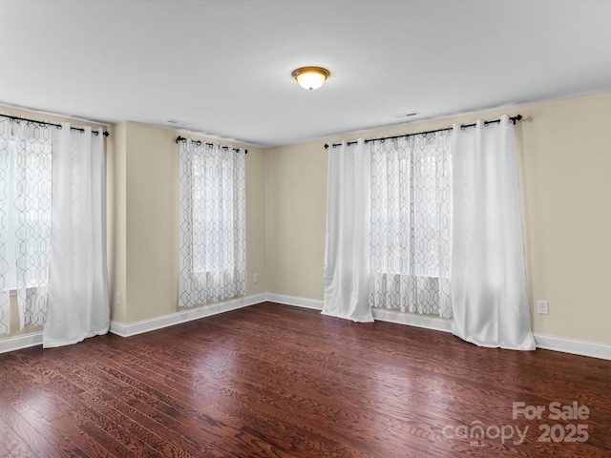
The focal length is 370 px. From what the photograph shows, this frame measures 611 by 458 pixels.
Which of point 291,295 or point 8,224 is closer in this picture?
point 8,224

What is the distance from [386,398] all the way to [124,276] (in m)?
3.18

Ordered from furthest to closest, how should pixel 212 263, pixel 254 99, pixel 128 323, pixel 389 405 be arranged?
pixel 212 263
pixel 128 323
pixel 254 99
pixel 389 405

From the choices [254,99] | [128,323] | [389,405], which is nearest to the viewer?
[389,405]

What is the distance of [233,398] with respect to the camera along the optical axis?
272cm

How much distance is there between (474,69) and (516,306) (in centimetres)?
235

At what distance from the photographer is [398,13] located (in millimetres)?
2107

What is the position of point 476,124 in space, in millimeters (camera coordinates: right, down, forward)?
(1837, -1121, 3982)

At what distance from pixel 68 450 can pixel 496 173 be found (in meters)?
4.23

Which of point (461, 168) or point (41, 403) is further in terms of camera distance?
point (461, 168)

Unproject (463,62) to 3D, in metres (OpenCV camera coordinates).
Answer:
(1.18, -1.25, 2.78)

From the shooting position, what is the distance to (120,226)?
433cm

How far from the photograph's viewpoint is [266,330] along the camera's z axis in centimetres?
445

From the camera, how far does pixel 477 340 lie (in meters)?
3.91

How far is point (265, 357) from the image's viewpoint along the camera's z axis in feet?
11.7

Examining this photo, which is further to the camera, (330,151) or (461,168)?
(330,151)

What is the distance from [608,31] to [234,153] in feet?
14.0

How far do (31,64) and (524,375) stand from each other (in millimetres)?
4522

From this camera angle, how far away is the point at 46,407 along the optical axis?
2.60 metres

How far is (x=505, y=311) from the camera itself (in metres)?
3.81

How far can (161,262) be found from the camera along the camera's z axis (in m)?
4.63

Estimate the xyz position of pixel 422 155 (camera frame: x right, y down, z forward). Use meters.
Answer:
(1.40, -0.89, 4.45)

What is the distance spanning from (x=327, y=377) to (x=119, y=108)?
10.9ft
